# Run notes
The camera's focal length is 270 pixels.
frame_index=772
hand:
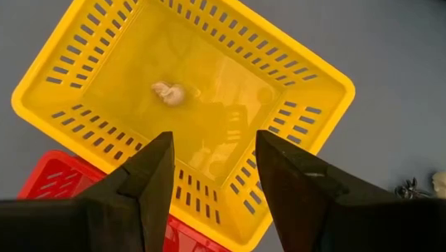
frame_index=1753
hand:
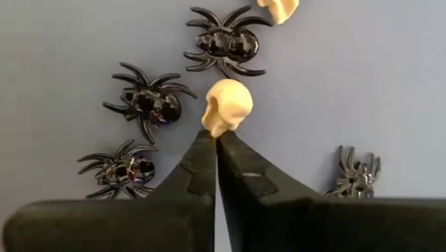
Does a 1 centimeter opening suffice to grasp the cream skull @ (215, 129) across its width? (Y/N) N
